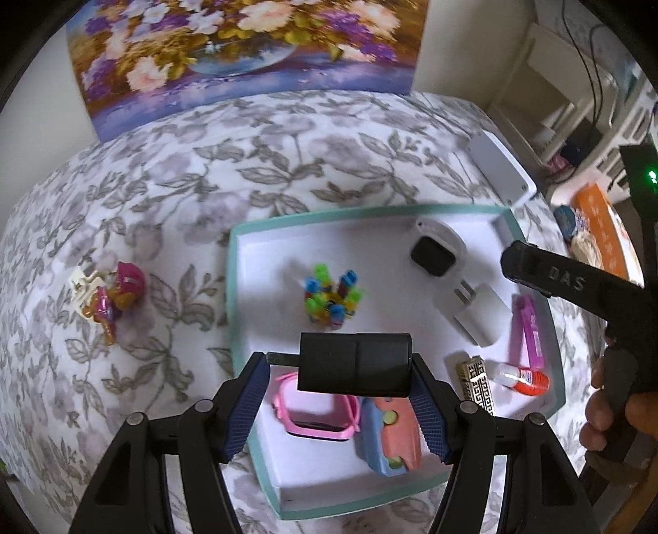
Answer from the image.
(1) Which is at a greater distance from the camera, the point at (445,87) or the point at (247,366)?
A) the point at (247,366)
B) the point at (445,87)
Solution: B
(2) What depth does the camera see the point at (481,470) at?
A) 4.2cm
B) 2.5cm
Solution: A
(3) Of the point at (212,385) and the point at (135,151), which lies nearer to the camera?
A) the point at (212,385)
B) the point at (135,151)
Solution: A
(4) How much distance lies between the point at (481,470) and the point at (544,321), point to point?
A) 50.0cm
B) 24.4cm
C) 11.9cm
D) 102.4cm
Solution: B
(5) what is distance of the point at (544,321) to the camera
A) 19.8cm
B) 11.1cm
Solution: A
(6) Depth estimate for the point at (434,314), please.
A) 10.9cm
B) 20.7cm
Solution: B
